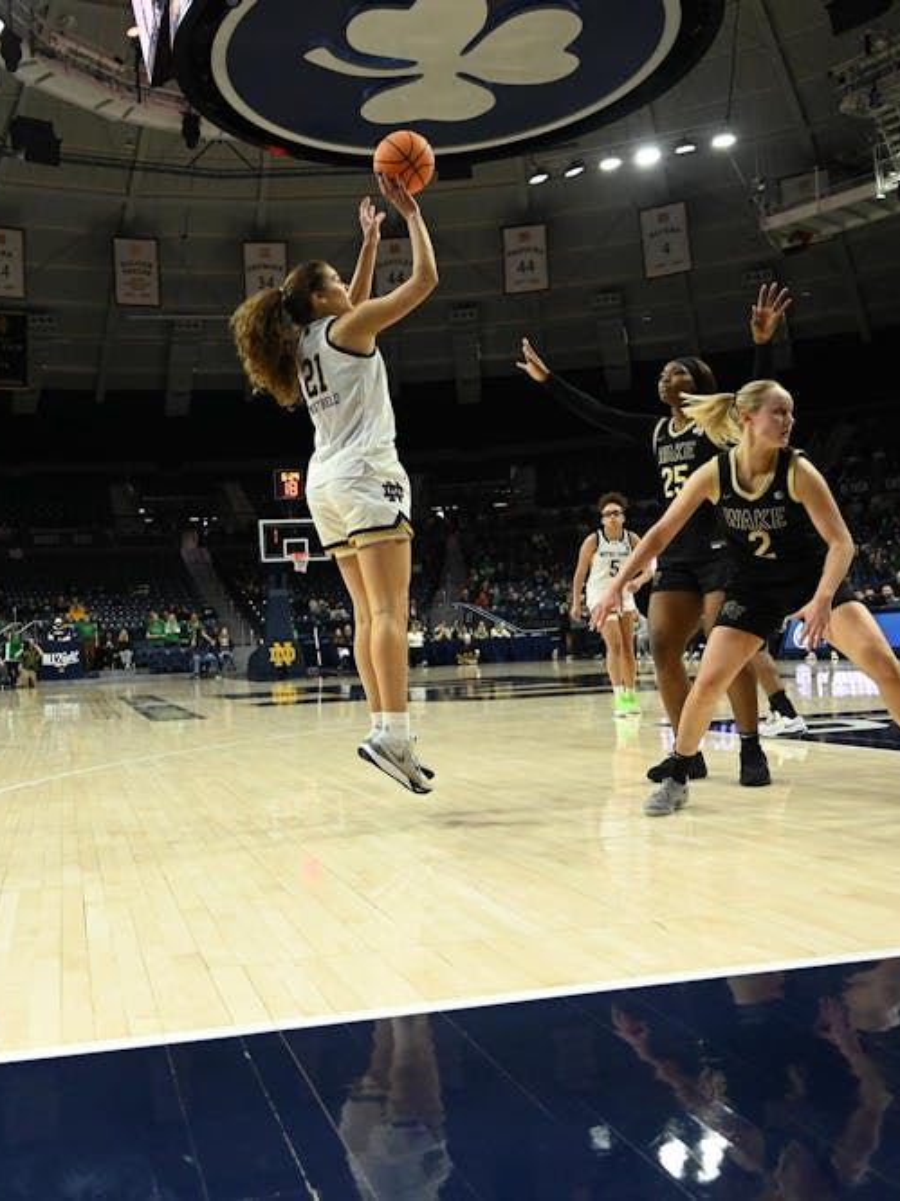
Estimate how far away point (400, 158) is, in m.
4.213
